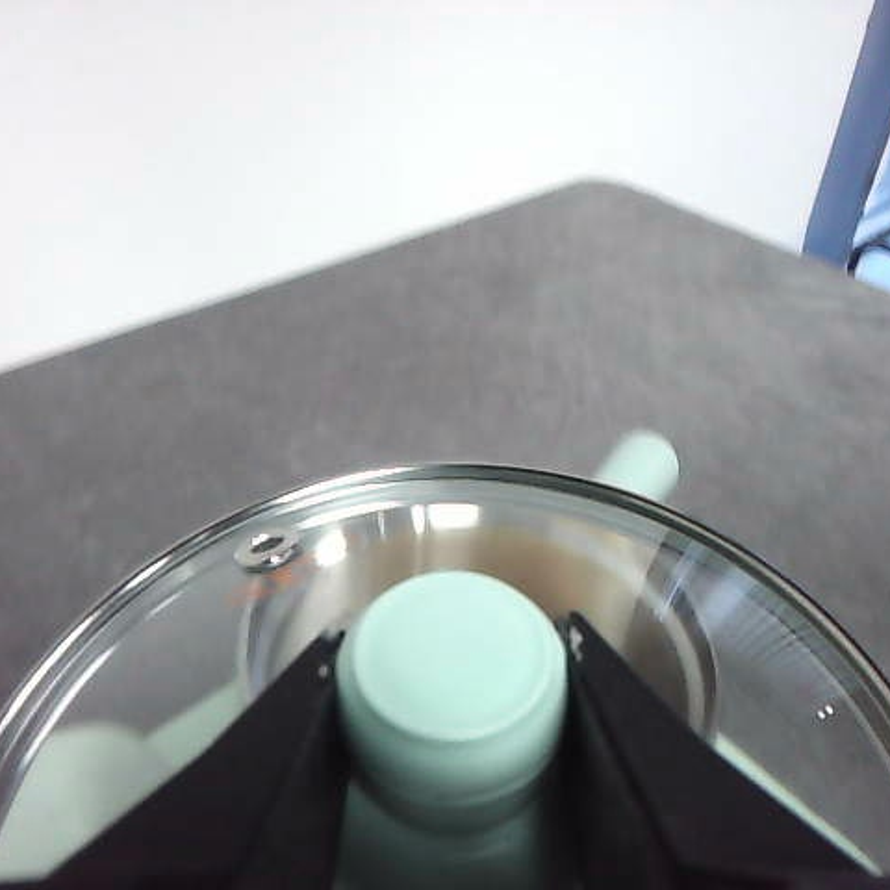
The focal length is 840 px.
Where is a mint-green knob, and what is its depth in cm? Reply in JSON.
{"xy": [449, 666], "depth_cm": 10.9}
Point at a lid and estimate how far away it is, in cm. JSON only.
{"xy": [177, 649], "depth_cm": 16.7}
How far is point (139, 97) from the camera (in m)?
0.588
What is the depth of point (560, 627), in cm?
11.6
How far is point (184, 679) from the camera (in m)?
0.163
